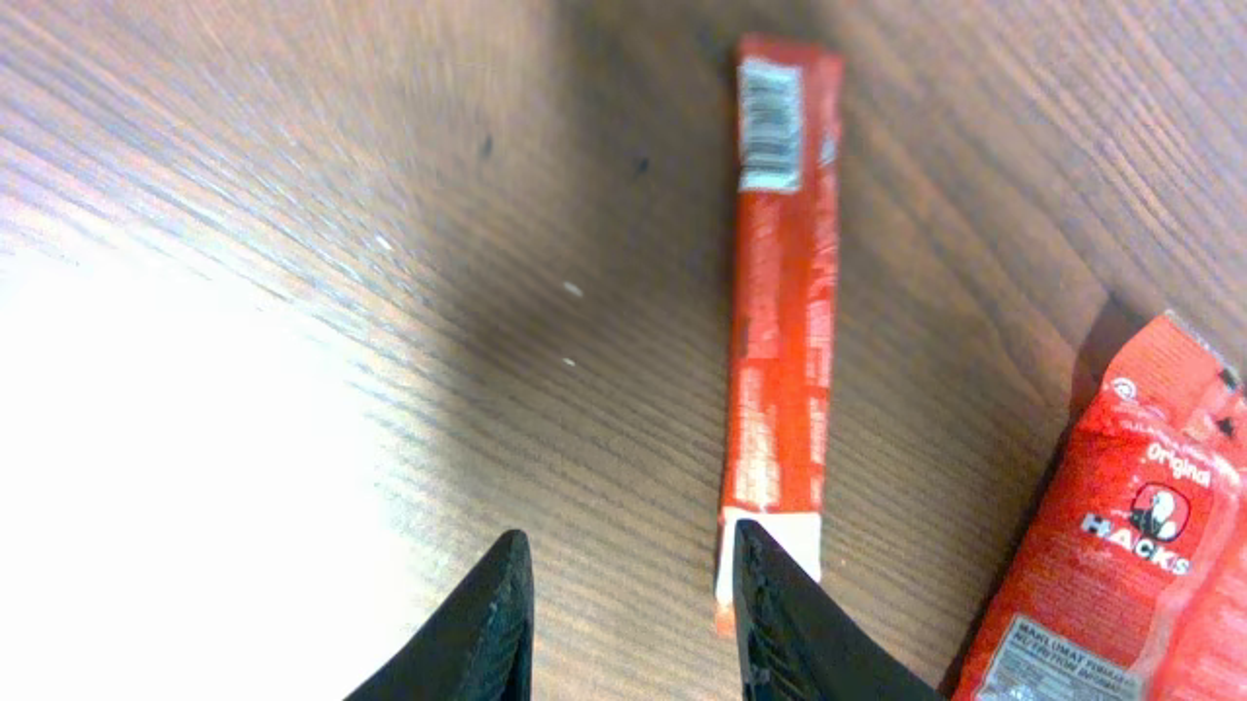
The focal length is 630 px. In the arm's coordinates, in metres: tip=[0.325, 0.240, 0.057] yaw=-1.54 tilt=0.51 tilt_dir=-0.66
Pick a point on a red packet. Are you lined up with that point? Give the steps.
Red packet: at (790, 76)
Where the gripper would land: (532, 480)
Offset right in the picture ≈ 0.067 m
Offset up in the picture ≈ 0.102 m
Picture right, in the arm's axes = (cos(yaw), sin(yaw)) = (cos(-1.54), sin(-1.54)) = (0.031, -1.000)
Picture up, in the arm's axes = (-sin(yaw), cos(yaw)) = (1.000, 0.031)
Move = offset right × picture right + offset up × picture up = 0.067 × (0.031, -1.000) + 0.102 × (1.000, 0.031) = (0.104, -0.064) m
Target = tip + move = (0.325, 0.240) + (0.104, -0.064) = (0.429, 0.176) m
Distance to move = √(0.104² + (-0.064)²) = 0.122 m
Lined up (within 0.02 m)? 0.122 ≥ 0.02, so no
